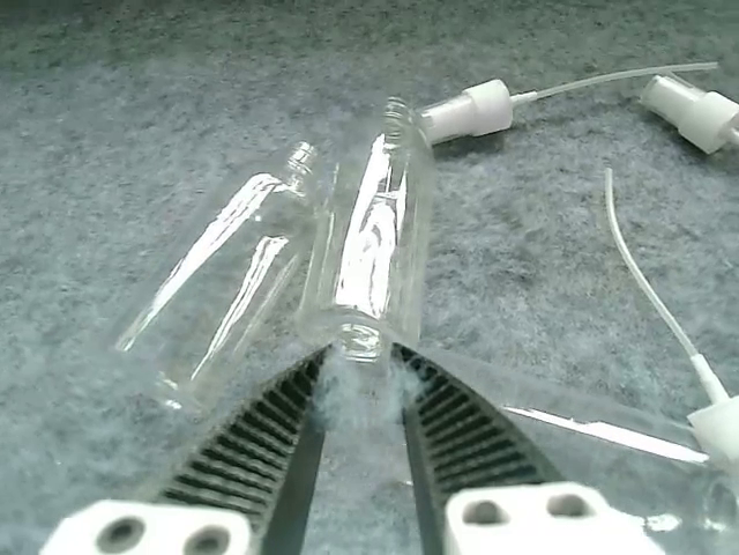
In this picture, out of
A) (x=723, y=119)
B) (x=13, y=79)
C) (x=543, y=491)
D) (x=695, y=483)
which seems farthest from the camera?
(x=13, y=79)

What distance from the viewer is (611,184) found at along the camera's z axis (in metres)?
0.22

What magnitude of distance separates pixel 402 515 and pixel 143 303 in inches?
4.91

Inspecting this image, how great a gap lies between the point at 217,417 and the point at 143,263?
7.6 centimetres

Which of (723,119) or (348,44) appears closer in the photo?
(723,119)

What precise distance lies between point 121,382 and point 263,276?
0.06 m

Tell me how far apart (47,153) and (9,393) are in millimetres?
120

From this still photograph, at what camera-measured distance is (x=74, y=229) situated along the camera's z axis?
8.85 inches

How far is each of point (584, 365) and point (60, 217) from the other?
224 millimetres

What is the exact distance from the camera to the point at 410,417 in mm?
109

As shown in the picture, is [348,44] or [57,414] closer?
[57,414]

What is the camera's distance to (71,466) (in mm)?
174

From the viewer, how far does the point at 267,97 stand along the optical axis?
0.27 metres

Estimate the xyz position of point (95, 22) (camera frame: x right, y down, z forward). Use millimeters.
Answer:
(-158, -147, 300)

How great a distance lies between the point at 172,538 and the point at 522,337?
0.494ft

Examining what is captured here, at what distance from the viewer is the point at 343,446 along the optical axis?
0.570 feet

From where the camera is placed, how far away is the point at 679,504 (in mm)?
165

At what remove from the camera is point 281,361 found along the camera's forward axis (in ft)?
0.63

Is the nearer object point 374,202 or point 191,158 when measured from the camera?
point 374,202

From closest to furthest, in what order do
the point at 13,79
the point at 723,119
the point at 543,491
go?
the point at 543,491, the point at 723,119, the point at 13,79

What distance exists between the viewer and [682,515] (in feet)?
0.54

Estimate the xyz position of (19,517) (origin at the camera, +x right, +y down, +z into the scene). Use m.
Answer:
(-0.113, 0.077, 0.167)

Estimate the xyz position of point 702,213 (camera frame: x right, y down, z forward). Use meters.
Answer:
(0.141, -0.027, 0.221)
